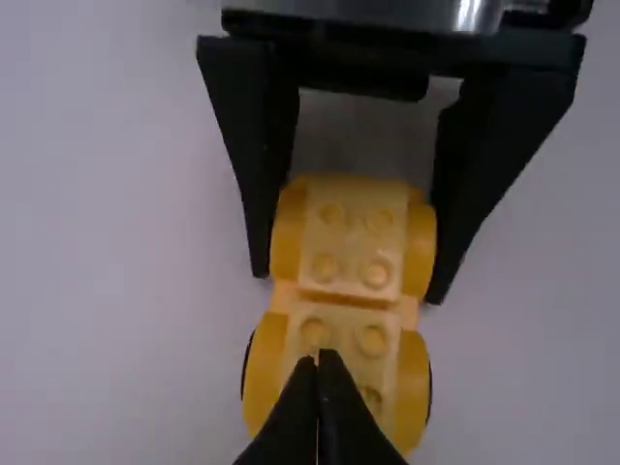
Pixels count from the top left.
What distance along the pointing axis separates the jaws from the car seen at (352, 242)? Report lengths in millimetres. 33 millimetres from the fingertips.
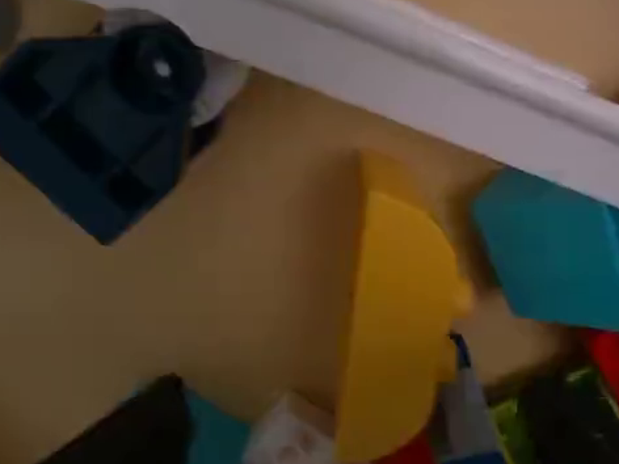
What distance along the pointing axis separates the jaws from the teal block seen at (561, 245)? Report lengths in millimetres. 21 millimetres from the fingertips.
